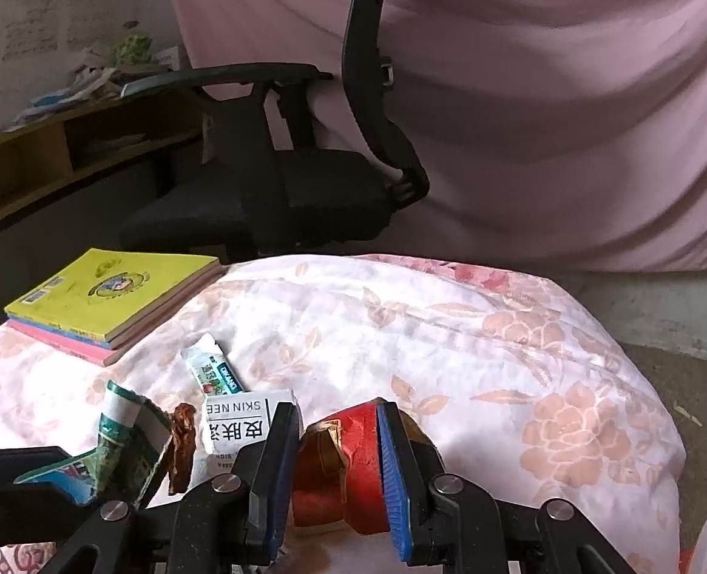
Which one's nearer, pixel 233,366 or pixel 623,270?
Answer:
pixel 233,366
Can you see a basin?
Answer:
nope
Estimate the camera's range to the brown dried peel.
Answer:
10.4 centimeters
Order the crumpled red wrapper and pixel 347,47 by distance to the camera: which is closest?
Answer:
the crumpled red wrapper
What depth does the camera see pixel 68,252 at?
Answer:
84.2 centimeters
